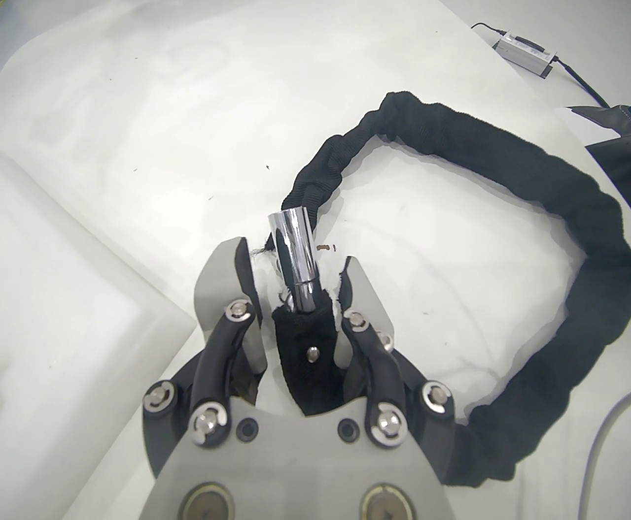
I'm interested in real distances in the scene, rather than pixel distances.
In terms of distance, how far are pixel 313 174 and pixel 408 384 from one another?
12.3 centimetres

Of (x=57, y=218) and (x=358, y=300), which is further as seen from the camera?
(x=57, y=218)

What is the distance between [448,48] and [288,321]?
0.278m

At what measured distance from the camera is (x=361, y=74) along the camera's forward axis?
0.197 meters

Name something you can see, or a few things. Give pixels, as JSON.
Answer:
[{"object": "chain", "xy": [585, 227]}]

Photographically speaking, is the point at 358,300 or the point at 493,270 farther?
the point at 493,270

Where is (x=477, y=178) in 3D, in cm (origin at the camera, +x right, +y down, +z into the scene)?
(11.5, -5.6, 14.9)

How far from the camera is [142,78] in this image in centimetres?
23.2

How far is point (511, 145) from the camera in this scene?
0.128 m

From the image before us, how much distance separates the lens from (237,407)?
0.063 m

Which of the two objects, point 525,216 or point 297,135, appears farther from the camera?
point 297,135

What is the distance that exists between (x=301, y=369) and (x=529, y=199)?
0.556 feet

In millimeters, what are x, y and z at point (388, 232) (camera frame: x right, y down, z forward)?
(53, -20, 144)

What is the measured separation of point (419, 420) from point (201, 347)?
4.50 inches

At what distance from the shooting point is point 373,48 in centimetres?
20.7

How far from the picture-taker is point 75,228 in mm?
161

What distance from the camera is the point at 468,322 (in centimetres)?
12.2

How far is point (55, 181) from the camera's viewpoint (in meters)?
0.195
